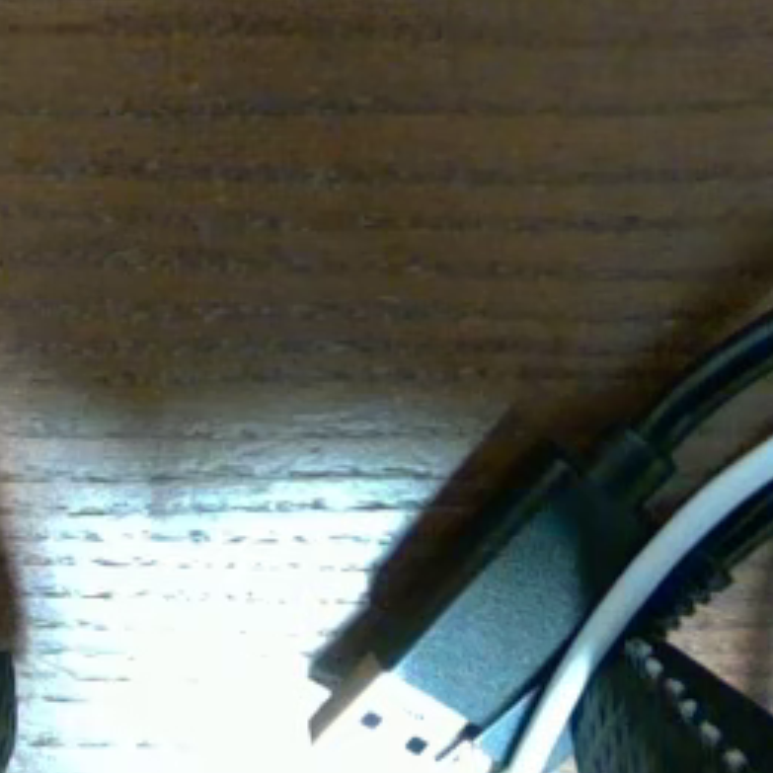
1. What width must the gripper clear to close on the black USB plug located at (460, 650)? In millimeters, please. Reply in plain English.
The width across the black USB plug located at (460, 650) works out to 14 millimeters.
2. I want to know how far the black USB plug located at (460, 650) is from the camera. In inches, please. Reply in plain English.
In camera coordinates, the black USB plug located at (460, 650) has a depth of 4 inches.
